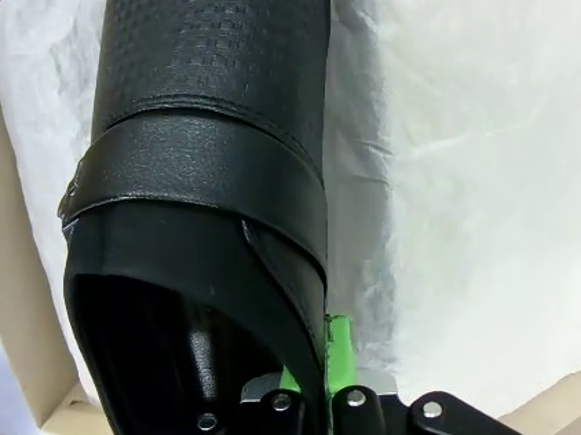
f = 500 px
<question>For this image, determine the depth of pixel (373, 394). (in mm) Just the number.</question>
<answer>101</answer>
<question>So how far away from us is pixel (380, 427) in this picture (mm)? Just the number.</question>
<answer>90</answer>
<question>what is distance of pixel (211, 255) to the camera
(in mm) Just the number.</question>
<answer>91</answer>
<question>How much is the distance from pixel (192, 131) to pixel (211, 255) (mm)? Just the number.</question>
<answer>26</answer>
